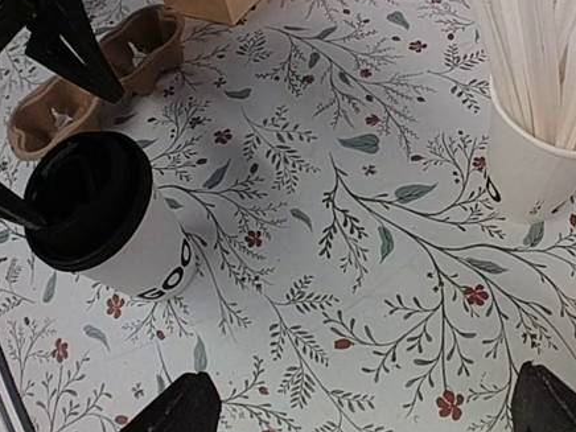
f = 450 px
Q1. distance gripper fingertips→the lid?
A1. 196 mm.

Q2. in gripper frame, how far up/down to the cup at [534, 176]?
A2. 23 mm down.

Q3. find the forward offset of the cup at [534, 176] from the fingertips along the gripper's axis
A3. 158 mm.

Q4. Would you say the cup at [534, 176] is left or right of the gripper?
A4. Right.

